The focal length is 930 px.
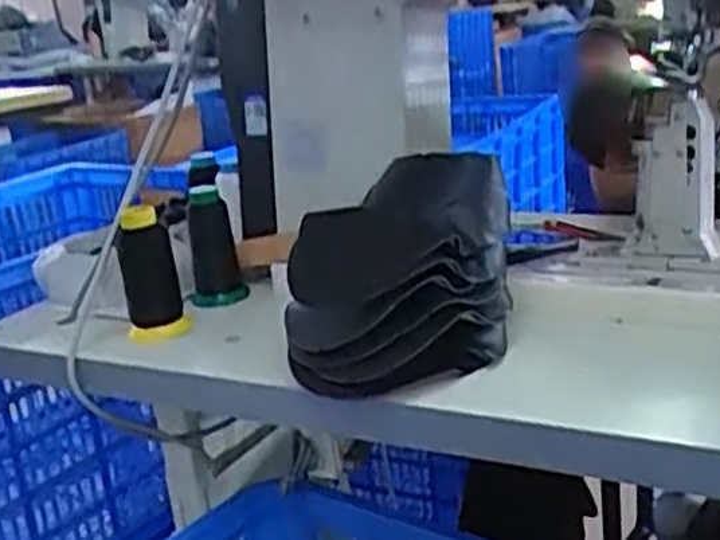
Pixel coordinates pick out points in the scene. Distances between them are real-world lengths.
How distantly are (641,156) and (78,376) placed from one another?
0.622 m

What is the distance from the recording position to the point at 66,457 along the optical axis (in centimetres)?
121.7

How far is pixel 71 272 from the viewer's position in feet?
3.262

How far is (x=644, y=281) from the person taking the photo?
0.818 metres

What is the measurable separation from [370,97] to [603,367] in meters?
0.376

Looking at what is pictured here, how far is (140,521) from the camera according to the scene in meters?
1.239

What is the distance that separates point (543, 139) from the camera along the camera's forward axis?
185.3 centimetres

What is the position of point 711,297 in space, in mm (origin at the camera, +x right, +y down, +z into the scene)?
(290, 23, 760)

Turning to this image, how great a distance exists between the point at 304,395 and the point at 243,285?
30.1cm

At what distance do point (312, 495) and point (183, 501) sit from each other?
0.693 ft

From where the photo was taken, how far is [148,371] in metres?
0.860

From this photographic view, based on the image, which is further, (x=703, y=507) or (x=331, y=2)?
(x=703, y=507)

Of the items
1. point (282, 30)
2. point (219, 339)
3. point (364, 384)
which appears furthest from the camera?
point (282, 30)

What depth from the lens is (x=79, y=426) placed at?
1222 millimetres

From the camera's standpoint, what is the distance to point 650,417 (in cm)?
79.4

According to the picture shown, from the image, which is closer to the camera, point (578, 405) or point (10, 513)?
point (578, 405)

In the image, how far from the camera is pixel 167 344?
2.986 feet

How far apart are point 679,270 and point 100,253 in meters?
0.573

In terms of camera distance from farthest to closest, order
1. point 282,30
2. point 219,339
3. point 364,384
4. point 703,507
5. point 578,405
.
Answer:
point 703,507
point 282,30
point 219,339
point 578,405
point 364,384

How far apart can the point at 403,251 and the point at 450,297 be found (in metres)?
0.084

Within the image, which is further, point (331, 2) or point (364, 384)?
point (331, 2)

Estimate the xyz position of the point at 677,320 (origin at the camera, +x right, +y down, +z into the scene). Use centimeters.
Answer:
(27.5, 4.4, 79.9)

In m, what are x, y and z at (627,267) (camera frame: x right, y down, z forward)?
(0.255, -0.002, 0.880)
